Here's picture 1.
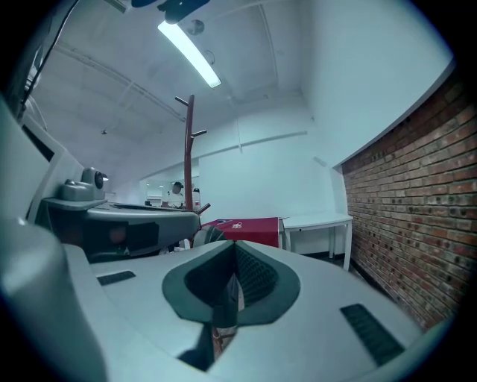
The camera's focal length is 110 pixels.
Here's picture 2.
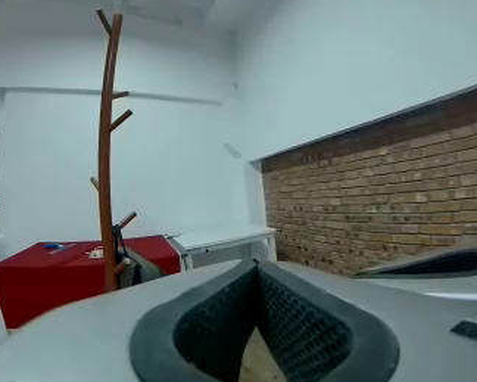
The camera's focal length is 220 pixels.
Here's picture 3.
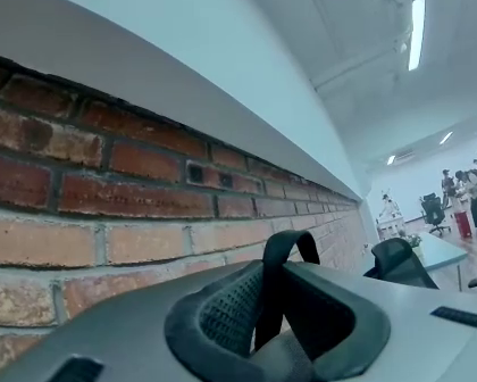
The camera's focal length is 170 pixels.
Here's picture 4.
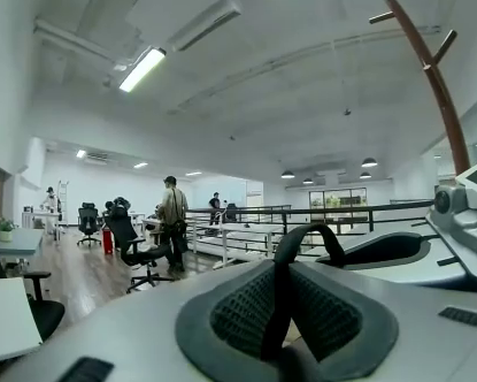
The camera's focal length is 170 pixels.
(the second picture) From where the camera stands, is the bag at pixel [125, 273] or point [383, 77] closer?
The bag at pixel [125, 273] is closest.
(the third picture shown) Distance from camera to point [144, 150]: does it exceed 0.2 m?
Yes.
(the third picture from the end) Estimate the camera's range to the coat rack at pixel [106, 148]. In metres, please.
The coat rack at pixel [106, 148] sits about 0.55 m away.
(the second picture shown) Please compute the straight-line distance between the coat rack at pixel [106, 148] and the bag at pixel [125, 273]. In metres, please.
approx 0.33 m
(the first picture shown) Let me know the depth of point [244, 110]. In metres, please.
It's 2.08 m away.
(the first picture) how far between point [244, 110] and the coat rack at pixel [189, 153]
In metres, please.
approx 2.20 m
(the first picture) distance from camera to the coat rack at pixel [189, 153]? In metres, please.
The depth is 0.47 m.
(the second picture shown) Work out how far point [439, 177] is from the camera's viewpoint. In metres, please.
Looks like 0.88 m.
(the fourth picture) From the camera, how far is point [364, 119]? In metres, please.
It's about 3.73 m away.
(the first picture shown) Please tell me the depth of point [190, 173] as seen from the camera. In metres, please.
About 0.47 m.
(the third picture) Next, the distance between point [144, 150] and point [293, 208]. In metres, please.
Approximately 0.48 m.
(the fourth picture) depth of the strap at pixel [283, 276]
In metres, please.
Estimated at 0.10 m.
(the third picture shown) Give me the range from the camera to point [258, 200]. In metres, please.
0.43 m, roughly.
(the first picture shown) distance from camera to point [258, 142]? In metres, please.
It's roughly 1.95 m from the lens.
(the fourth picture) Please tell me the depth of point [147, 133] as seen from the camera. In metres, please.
The depth is 3.69 m.
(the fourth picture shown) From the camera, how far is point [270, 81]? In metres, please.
2.92 m from the camera.
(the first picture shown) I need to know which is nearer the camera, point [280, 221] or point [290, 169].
Closer: point [280, 221]
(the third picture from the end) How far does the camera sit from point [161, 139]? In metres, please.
2.09 m from the camera.
